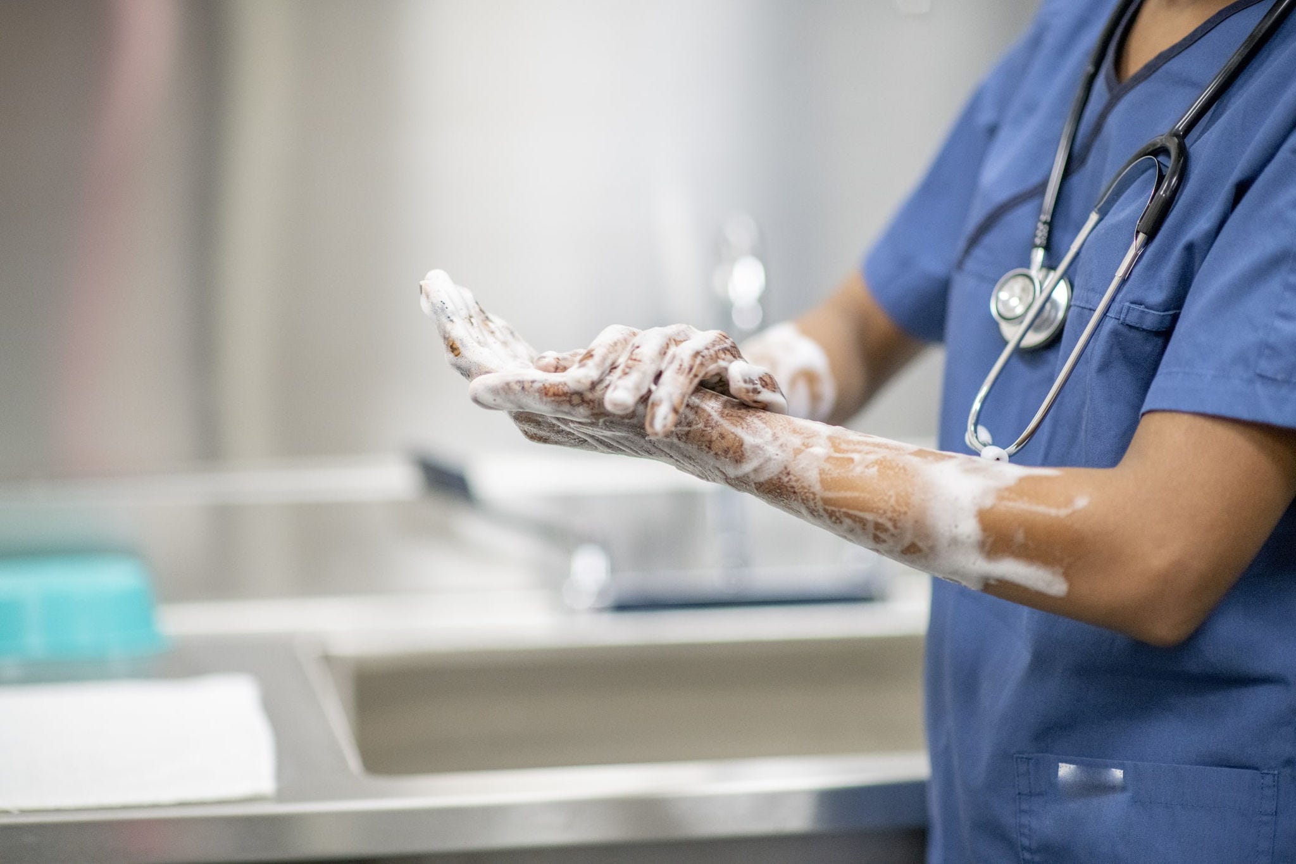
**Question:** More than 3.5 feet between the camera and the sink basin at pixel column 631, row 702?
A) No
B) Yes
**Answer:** B) Yes

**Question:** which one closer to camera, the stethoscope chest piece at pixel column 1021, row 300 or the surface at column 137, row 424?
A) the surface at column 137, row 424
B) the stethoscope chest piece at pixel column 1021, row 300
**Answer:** B) the stethoscope chest piece at pixel column 1021, row 300

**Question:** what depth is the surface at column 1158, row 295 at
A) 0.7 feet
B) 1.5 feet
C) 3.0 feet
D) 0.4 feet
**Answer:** C) 3.0 feet

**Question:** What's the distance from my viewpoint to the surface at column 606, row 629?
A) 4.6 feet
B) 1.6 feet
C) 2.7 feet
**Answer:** A) 4.6 feet

